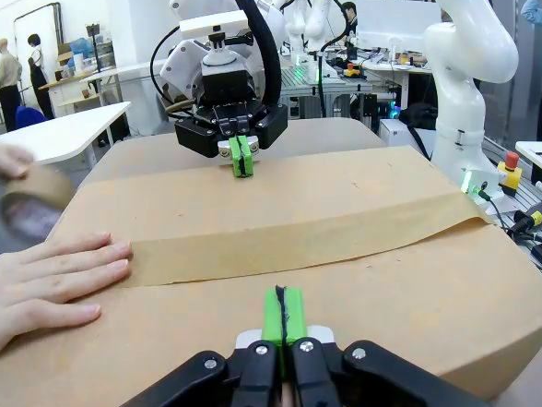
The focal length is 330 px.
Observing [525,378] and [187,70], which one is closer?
[525,378]

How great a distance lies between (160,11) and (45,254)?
157.35 inches

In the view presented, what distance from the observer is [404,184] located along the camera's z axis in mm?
273

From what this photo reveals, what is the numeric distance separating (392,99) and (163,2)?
284.5 cm

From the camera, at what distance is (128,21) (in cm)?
295.6

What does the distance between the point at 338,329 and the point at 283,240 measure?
0.080 m

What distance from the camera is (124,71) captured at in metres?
2.818

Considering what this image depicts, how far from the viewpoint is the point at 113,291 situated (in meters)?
0.185

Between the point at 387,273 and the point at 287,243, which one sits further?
the point at 287,243

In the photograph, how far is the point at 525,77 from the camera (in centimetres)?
249.4

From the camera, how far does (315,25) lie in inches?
73.72

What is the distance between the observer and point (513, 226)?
0.553 m

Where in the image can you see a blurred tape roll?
(32, 201)

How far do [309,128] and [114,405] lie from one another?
68.3 centimetres

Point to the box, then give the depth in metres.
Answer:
(354, 265), 0.195 metres

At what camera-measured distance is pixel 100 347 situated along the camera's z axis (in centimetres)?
14.7

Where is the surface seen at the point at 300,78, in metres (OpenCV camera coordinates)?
(0.208, -0.852, 2.173)

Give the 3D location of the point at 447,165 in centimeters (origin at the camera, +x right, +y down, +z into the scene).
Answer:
(38.0, -8.3, 64.8)

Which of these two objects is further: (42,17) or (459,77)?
(42,17)
